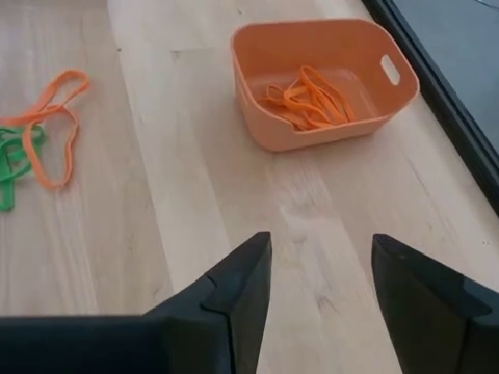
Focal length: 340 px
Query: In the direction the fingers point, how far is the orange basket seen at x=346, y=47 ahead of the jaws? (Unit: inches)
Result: 10.5 in
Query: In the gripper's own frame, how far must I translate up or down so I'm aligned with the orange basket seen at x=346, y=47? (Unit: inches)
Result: 2.8 in up
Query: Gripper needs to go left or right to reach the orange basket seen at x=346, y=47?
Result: right
